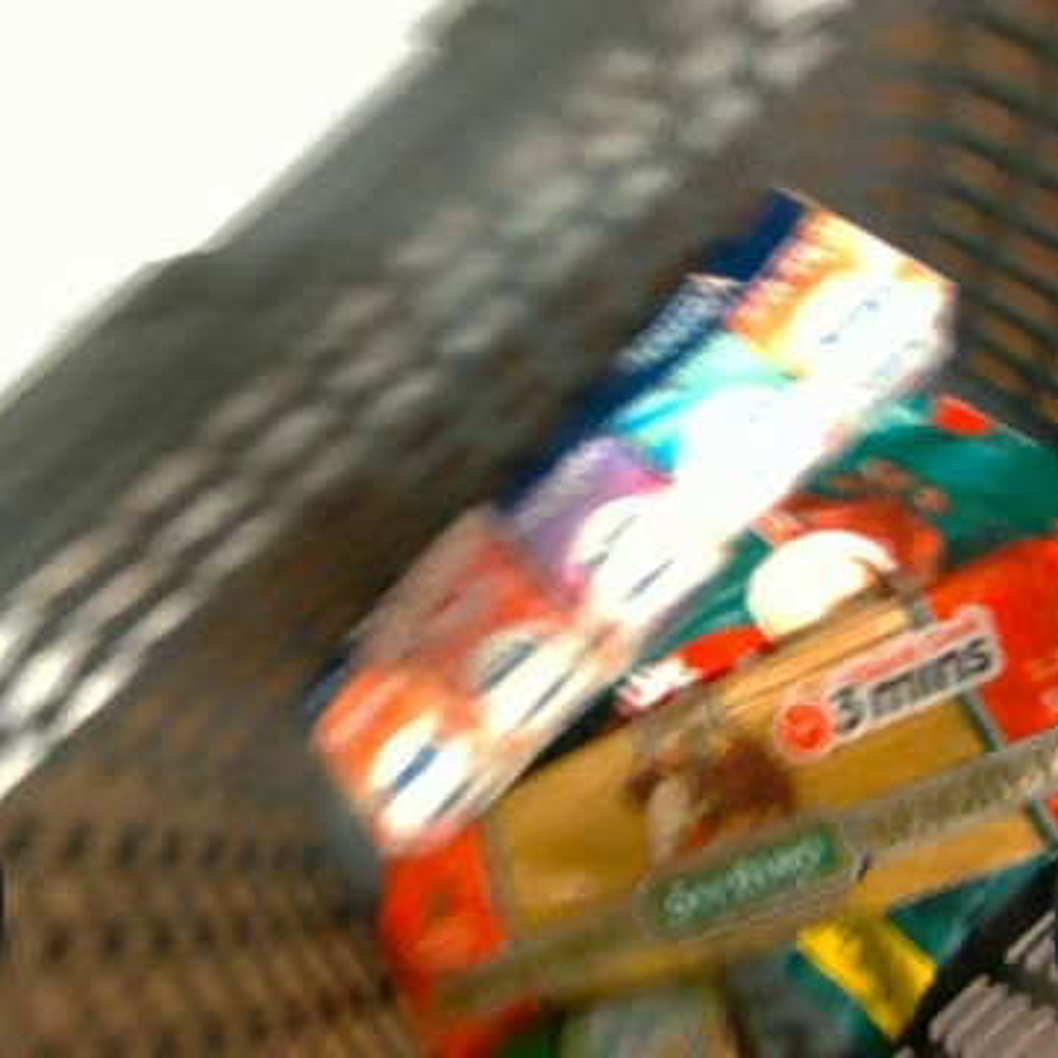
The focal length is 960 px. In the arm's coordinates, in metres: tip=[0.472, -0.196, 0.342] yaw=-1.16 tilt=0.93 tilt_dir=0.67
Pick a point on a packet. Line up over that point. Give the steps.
Packet: at (897, 759)
Spot straight below the gripper: (688, 942)
Offset right in the picture ≈ 0.072 m
Offset up in the picture ≈ 0.054 m
Picture right, in the arm's axes = (cos(yaw), sin(yaw)) = (cos(-1.16), sin(-1.16)) = (0.399, -0.917)
Picture up, in the arm's axes = (-sin(yaw), cos(yaw)) = (0.917, 0.399)
Move = offset right × picture right + offset up × picture up = 0.072 × (0.399, -0.917) + 0.054 × (0.917, 0.399) = (0.078, -0.044) m
New position = tip + move = (0.472, -0.196) + (0.078, -0.044) = (0.550, -0.240) m
Distance to move = √(0.078² + (-0.044)²) = 0.090 m
Lined up to begin with (within 0.02 m)? 0.090 ≥ 0.02, so no
